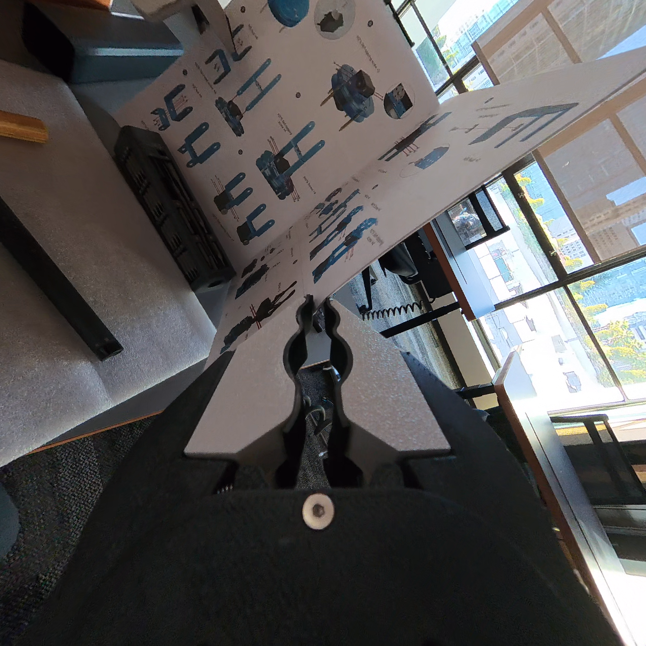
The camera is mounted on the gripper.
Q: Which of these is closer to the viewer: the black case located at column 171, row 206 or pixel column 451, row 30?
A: black case located at column 171, row 206
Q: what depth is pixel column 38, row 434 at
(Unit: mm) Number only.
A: 171
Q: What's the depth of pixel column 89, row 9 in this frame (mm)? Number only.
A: 279
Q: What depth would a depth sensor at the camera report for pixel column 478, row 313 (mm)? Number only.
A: 1113
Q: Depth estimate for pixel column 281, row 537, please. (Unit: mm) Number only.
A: 47
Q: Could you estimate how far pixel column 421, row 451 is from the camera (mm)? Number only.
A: 64
